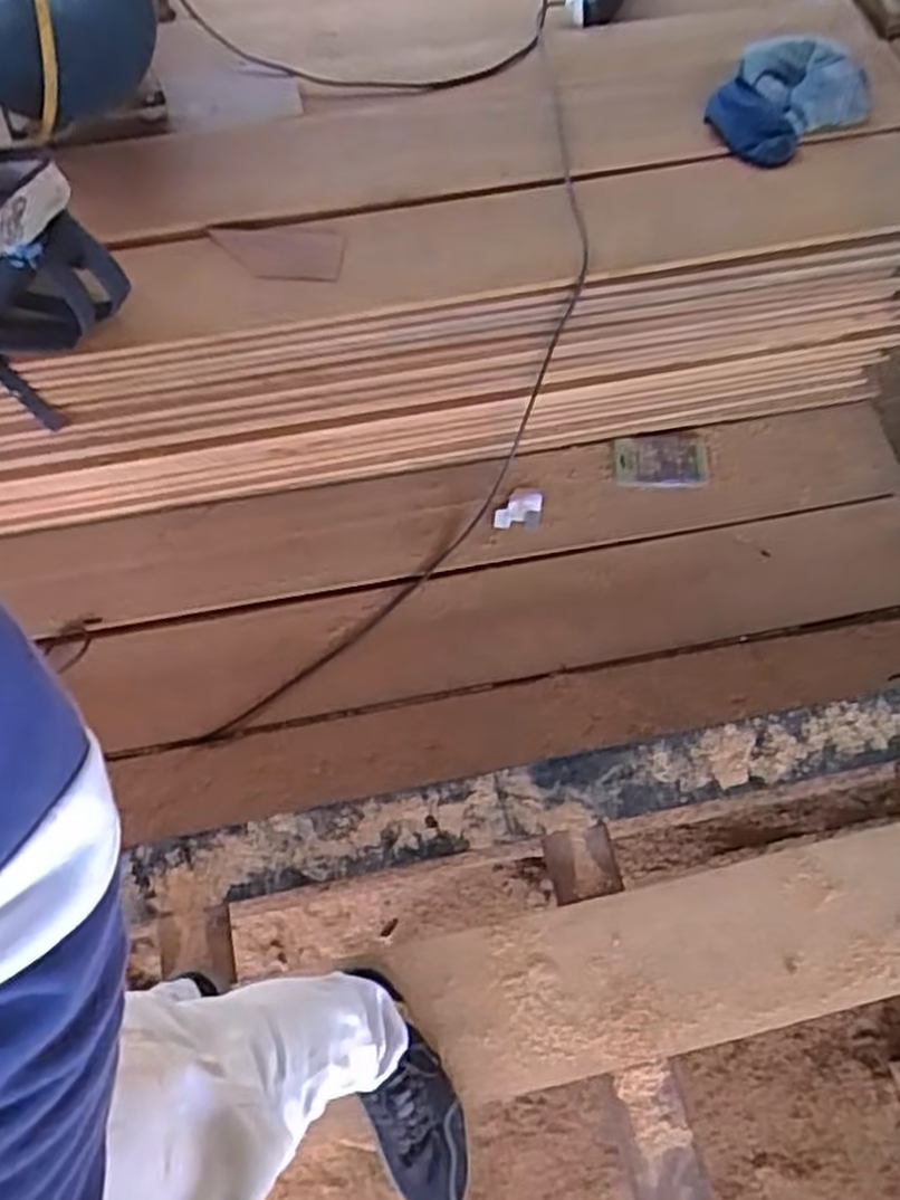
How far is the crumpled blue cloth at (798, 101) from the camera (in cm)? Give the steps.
Endpoints: (704, 108), (870, 107)
Real size ≈ 26.6 cm
Size in the image = √((870 − 704)² + (108 − 107)²) = 166 px
Focal length ≈ 870 px
Depth = focal length × real size ÷ size in the image = 870 × 26.6 ÷ 166 = 139.4 cm
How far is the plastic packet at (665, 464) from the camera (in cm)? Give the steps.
Endpoints: (612, 466), (706, 458)
Real size ≈ 16.2 cm
Size in the image = √((706 − 612)² + (466 − 458)²) = 94 px
Depth = focal length × real size ÷ size in the image = 870 × 16.2 ÷ 94 = 149.9 cm
